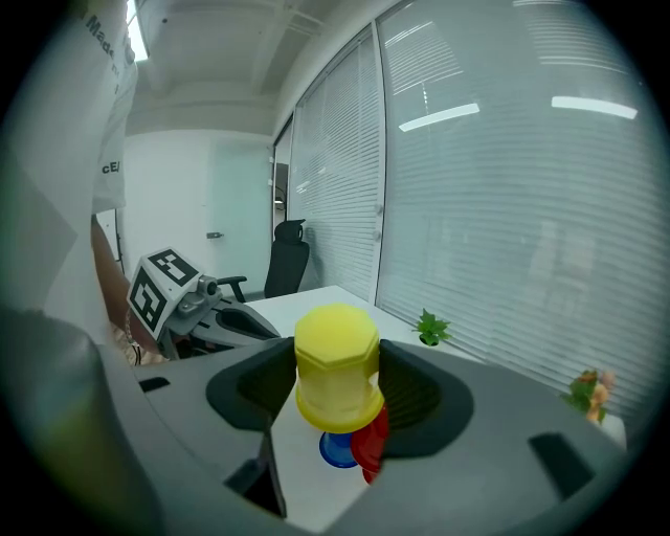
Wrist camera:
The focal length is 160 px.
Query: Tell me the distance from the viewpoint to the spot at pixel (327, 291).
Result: 74 centimetres.
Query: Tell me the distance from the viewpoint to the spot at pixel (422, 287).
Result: 46 centimetres.
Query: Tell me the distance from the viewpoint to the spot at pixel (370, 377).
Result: 9 centimetres.
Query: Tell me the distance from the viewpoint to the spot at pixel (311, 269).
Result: 111 centimetres.
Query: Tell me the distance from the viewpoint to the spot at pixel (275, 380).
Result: 7 centimetres.
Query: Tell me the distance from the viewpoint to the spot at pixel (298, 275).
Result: 93 centimetres.
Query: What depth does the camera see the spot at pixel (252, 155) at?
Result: 180 centimetres.
